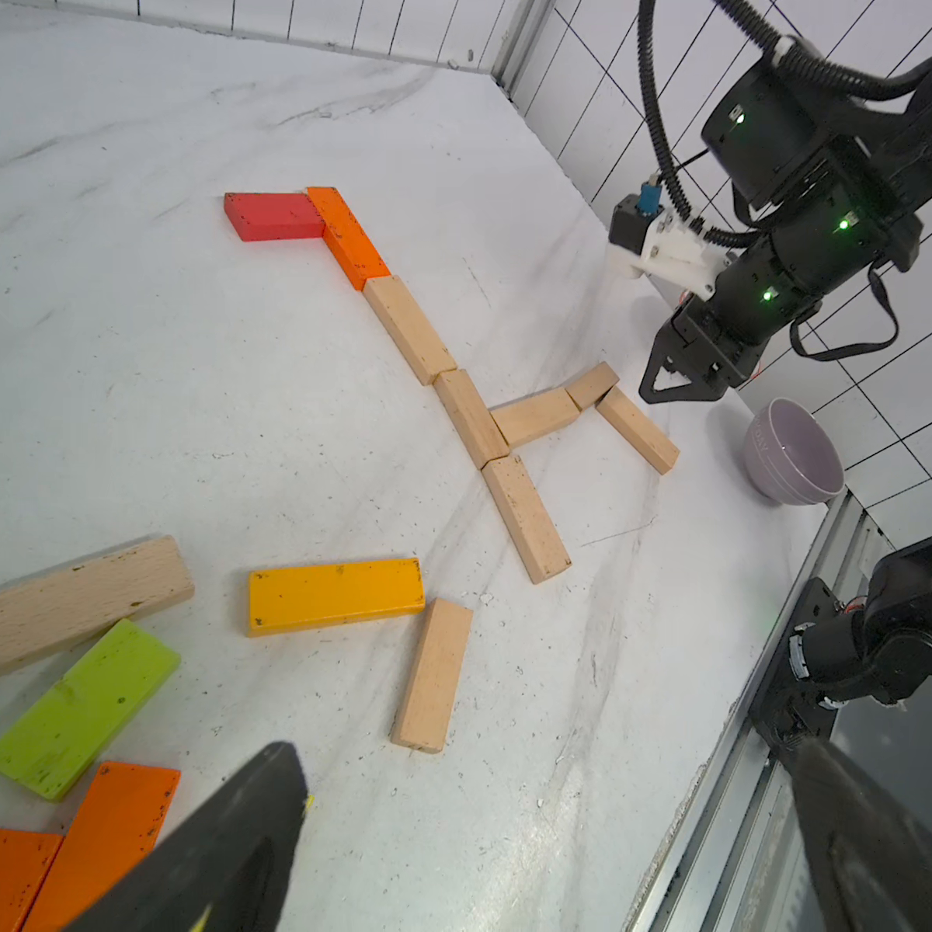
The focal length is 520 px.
lateral gap to the green block near (x=78, y=716) - 18.5 centimeters left.
the pale wood block near (x=425, y=713) depth - 27.9 centimeters.
the pale wood block near (x=425, y=713) left-right relation to gripper - Left.
